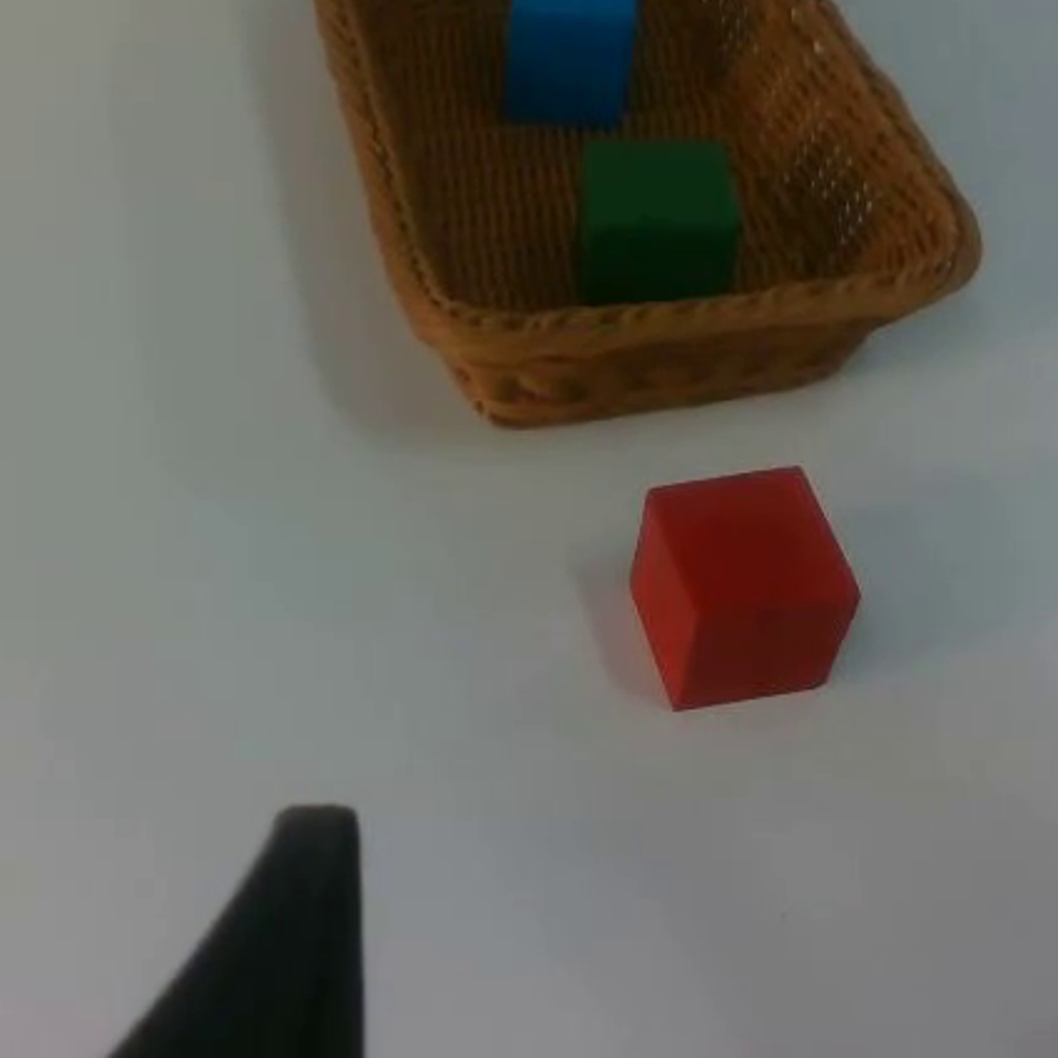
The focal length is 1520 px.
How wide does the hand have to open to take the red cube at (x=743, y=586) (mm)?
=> approx. 68 mm
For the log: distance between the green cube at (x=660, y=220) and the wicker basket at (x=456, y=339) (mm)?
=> approx. 90 mm
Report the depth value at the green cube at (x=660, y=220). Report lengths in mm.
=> approx. 511 mm
